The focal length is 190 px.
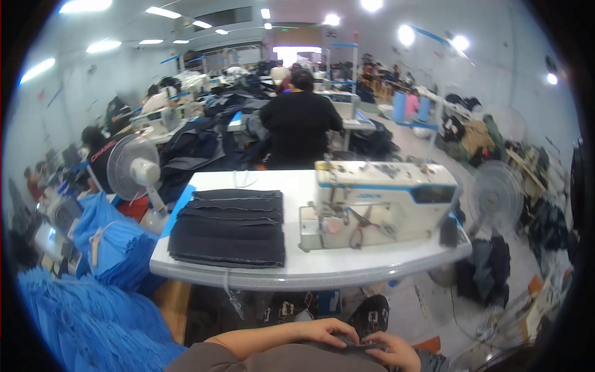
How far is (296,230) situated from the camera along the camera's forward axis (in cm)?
60.3

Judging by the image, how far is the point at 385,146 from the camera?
2124 millimetres

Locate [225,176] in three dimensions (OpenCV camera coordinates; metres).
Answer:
(-0.308, -0.048, 0.817)

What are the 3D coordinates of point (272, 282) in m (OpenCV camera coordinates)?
(-0.060, 0.259, 0.469)

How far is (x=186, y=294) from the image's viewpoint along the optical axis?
60.1 cm

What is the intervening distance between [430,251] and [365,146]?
1860 millimetres

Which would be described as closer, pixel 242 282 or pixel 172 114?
pixel 242 282

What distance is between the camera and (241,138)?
1.345 m

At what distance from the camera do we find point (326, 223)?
0.625m

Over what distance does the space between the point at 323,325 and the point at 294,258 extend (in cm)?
23.5

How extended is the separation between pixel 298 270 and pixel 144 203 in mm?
1163

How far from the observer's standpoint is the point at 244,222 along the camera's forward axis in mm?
524

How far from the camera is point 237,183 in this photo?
79.0cm

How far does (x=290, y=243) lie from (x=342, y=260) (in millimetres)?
166

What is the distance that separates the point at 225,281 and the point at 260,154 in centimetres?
99.3

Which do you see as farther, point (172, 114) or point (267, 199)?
point (172, 114)

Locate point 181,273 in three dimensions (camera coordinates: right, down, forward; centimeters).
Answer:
(-33.6, 25.7, 45.5)

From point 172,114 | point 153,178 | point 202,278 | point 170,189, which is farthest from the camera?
point 172,114

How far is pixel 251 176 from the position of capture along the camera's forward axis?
828mm

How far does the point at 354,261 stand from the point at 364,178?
0.242 meters

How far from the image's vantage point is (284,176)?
2.733 ft

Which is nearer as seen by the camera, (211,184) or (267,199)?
(267,199)

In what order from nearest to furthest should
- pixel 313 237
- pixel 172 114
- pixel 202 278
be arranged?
pixel 202 278 → pixel 313 237 → pixel 172 114
